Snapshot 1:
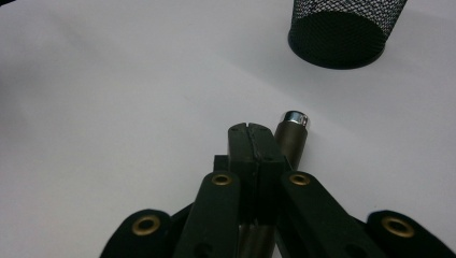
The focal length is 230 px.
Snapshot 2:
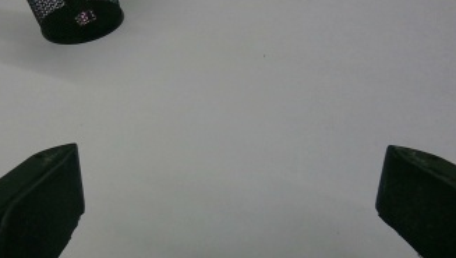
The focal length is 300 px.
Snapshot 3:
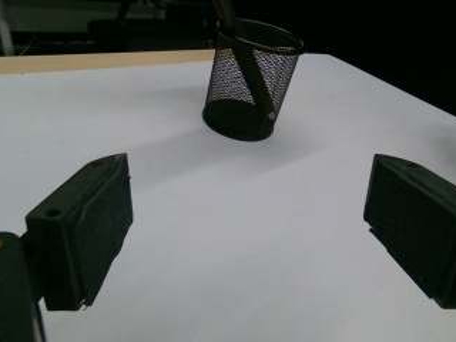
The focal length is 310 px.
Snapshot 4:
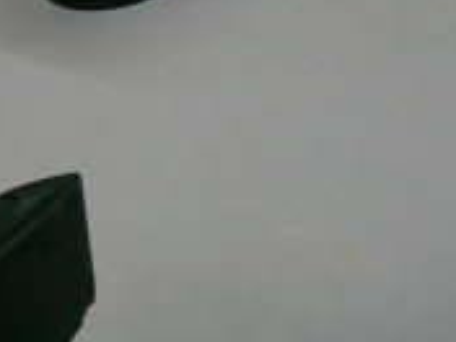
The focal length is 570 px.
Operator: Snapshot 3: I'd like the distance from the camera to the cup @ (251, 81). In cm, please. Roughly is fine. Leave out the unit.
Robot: 29
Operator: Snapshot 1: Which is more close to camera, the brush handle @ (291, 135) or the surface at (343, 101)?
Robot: brush handle @ (291, 135)
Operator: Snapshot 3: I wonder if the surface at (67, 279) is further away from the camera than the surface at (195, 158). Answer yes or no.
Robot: no
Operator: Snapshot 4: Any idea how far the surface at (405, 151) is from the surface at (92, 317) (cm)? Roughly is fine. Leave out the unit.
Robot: 12
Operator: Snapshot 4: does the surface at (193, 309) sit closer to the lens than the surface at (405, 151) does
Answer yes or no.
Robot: yes
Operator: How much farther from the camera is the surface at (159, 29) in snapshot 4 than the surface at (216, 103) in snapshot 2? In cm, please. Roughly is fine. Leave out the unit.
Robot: 7
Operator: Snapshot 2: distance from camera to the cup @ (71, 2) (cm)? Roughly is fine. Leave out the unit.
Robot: 25
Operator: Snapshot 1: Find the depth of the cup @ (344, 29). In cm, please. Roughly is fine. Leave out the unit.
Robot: 17
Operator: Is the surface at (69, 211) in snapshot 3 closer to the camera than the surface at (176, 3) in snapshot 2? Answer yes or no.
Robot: yes
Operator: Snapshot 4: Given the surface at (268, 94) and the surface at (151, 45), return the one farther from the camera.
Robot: surface at (151, 45)
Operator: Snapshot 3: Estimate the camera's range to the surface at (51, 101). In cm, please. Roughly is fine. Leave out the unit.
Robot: 31
